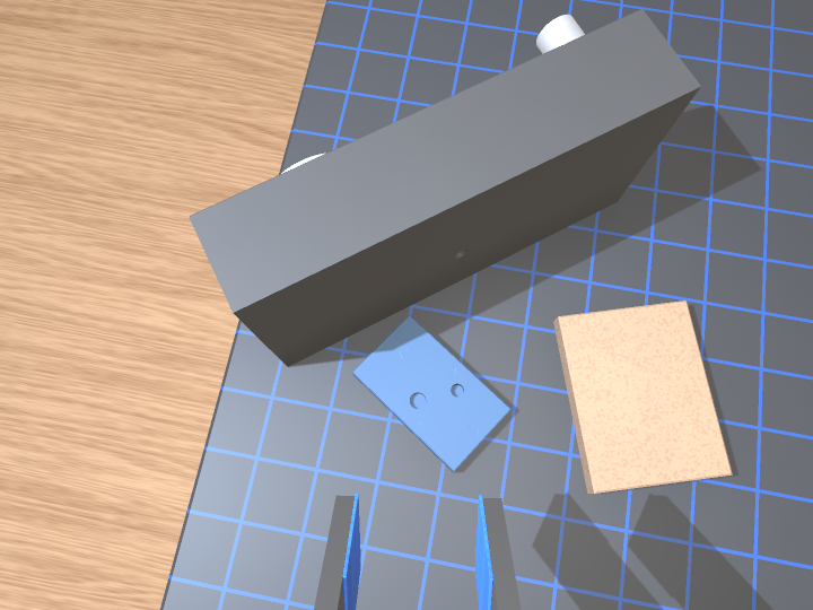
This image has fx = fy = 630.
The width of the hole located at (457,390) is 0.006 metres.
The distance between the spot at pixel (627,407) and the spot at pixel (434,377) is 0.085 metres.
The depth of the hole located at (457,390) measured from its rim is 0.004 metres.
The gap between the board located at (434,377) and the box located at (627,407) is 0.028 metres.
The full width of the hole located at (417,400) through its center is 0.007 metres.
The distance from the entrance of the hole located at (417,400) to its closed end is 0.003 metres.
